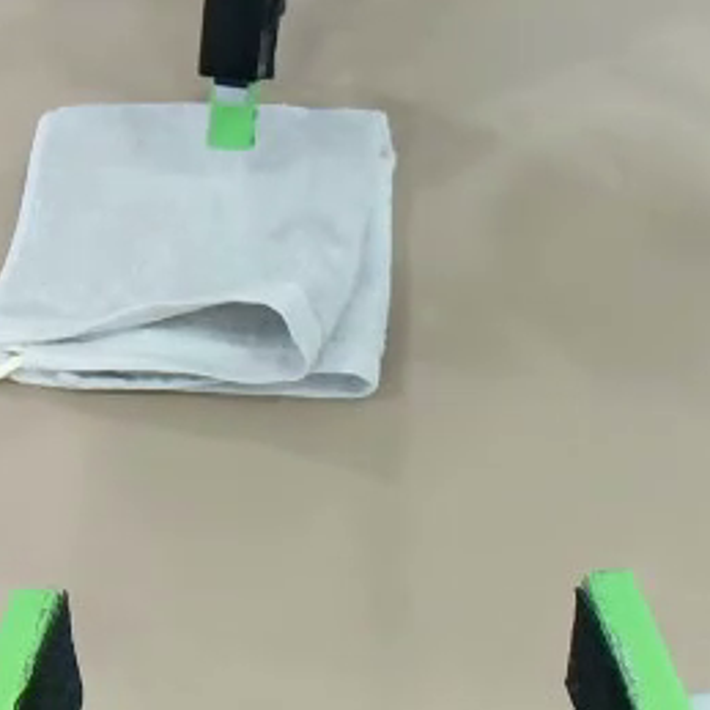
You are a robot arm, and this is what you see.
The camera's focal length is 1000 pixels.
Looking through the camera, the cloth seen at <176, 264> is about 19.9 inches away.
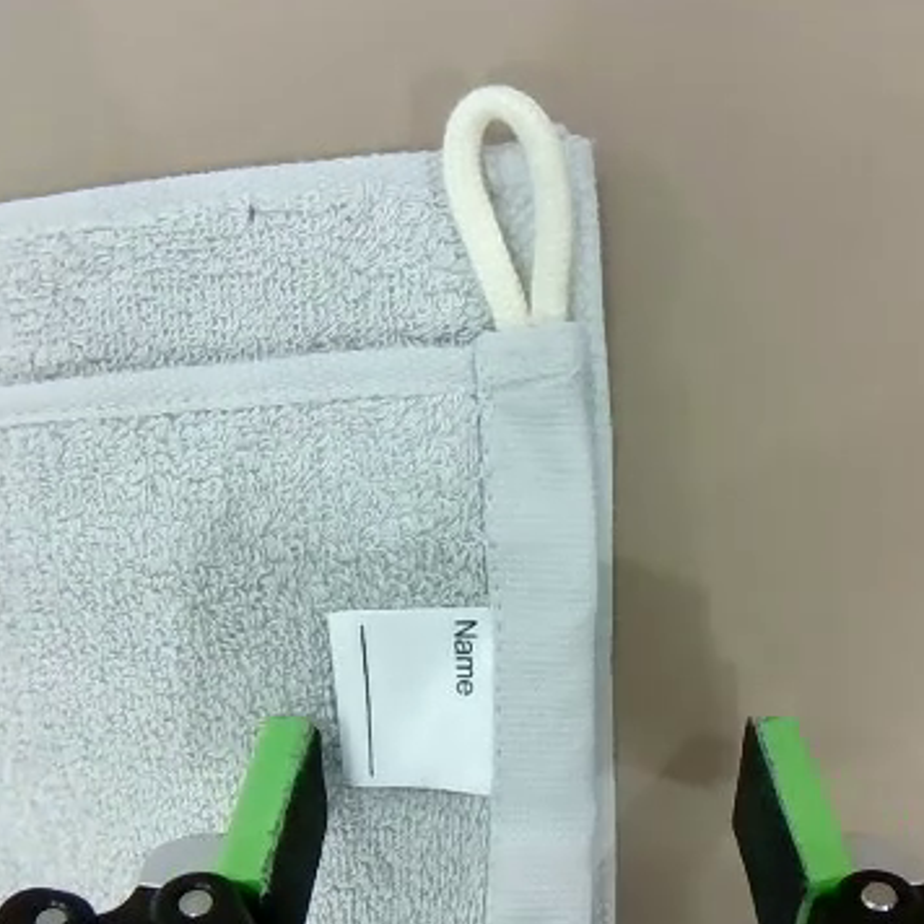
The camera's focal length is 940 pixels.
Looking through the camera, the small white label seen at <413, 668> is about 5.9 inches away.
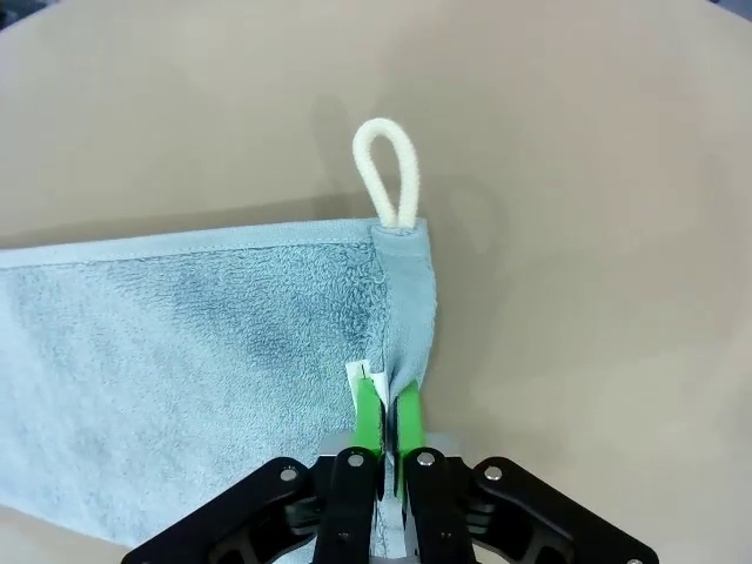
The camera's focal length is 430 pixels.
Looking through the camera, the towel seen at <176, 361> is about 5.7 inches away.
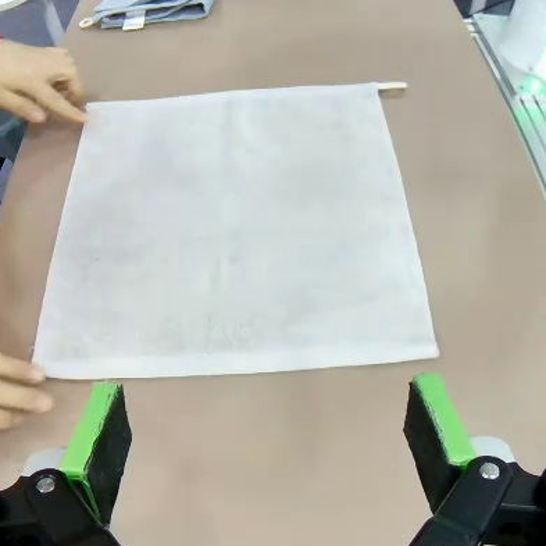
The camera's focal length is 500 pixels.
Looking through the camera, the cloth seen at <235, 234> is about 18.7 inches away.
